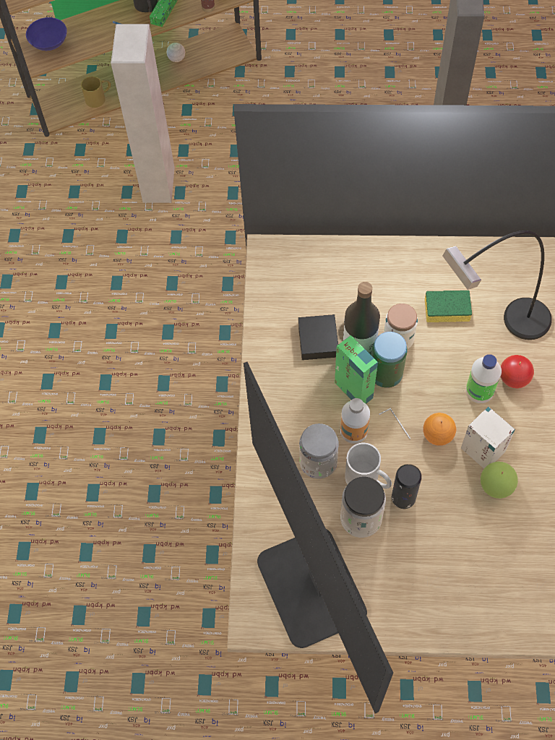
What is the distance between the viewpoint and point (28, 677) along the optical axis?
300.7cm

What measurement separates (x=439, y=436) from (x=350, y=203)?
62.7 centimetres

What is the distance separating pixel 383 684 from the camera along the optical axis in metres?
1.722

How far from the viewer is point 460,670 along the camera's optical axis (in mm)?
2987

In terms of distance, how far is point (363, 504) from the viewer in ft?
6.973

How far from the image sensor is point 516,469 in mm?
2305

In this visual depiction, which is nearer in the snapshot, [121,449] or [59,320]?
[121,449]

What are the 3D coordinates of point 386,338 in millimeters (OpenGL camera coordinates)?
(239, 69, -2305)

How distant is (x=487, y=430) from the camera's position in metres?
2.214

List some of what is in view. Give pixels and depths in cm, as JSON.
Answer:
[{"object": "box", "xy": [487, 438], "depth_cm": 220.6}]

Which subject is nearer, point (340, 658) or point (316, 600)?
point (316, 600)

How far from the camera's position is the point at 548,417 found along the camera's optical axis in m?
2.360

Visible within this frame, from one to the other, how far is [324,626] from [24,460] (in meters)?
1.484

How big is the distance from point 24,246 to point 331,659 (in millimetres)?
1762

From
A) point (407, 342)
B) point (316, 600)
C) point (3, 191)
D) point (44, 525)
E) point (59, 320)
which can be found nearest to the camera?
point (316, 600)

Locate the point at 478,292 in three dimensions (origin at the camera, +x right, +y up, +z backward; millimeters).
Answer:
(478, 185, -2512)

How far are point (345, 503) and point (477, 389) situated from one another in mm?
425

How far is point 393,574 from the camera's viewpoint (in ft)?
7.232
